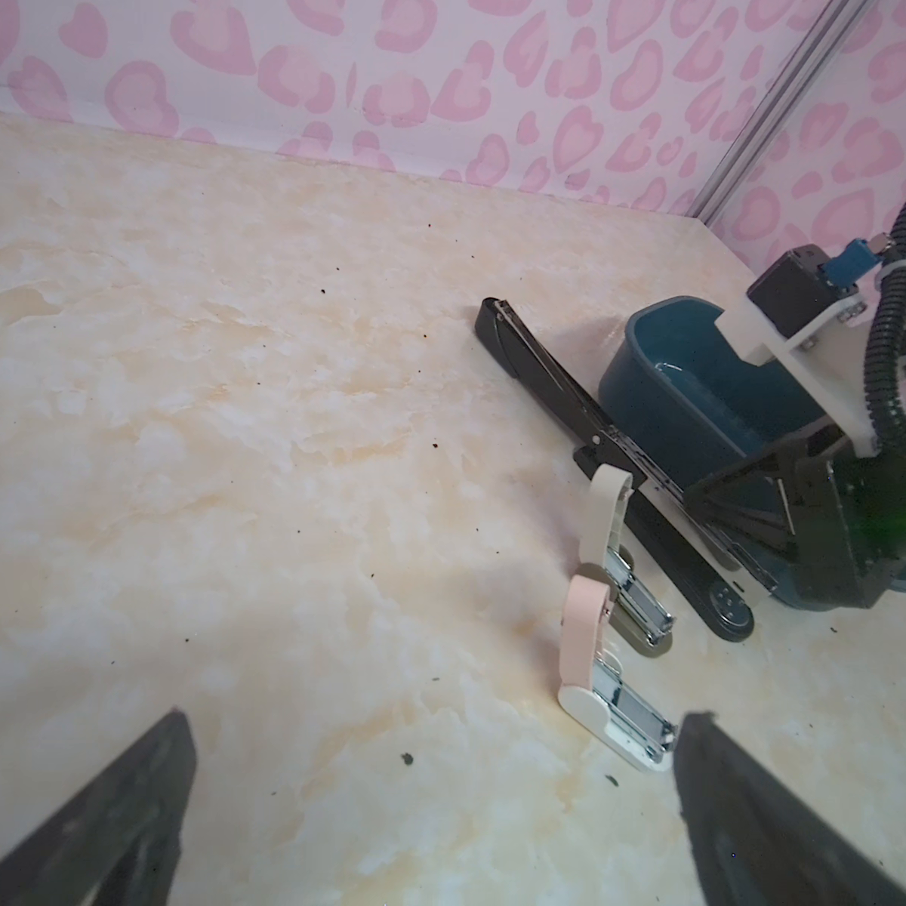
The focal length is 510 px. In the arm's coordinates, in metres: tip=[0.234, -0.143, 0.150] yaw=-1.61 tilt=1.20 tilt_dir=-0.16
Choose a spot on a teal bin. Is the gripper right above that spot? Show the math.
Teal bin: pixel (657, 416)
Spot straight below the gripper: (310, 838)
Gap right in the picture ≈ 0.204 m
Gap up in the picture ≈ 0.230 m
Picture right, in the arm's axes = (cos(yaw), sin(yaw)) = (cos(-1.61), sin(-1.61)) = (-0.039, -0.999)
Picture up, in the arm's axes = (-sin(yaw), cos(yaw)) = (0.999, -0.039)
Move = gap right · picture right + gap up · picture up = 0.204 · (-0.039, -0.999) + 0.230 · (0.999, -0.039) = (0.222, -0.213) m
New position = tip + move = (0.234, -0.143) + (0.222, -0.213) = (0.456, -0.356) m
Length of the move = √(0.222² + (-0.213)²) = 0.308 m
Lined up (within 0.02 m)? 0.308 ≥ 0.02, so no
